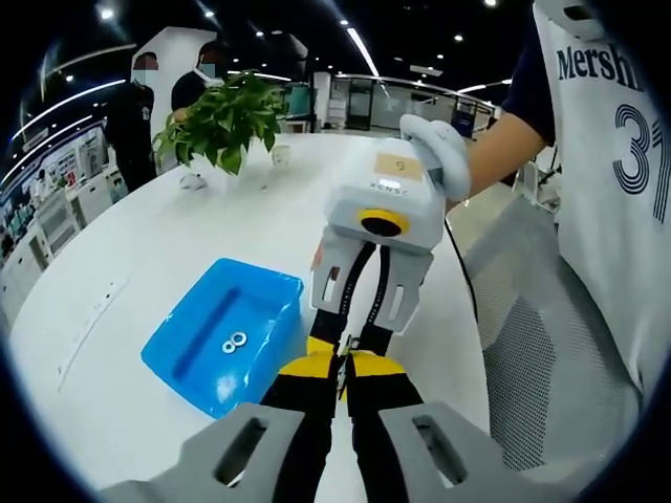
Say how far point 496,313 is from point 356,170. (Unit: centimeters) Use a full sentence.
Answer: Point 496,313 and point 356,170 sit about 32.3 cm from each other.
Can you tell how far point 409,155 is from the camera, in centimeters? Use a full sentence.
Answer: The photo places point 409,155 at a depth of 10.8 cm.
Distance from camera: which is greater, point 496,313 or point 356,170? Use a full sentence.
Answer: Between point 496,313 and point 356,170, the more distant from the lens is point 496,313.
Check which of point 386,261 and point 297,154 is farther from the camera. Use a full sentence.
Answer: Of point 386,261 and point 297,154, the one sitting further away is point 297,154.
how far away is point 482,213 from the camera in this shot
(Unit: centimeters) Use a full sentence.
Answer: Point 482,213 is at a depth of 245.2 cm.
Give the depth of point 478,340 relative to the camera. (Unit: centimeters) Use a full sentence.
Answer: Point 478,340 sits 23.2 cm from the camera.
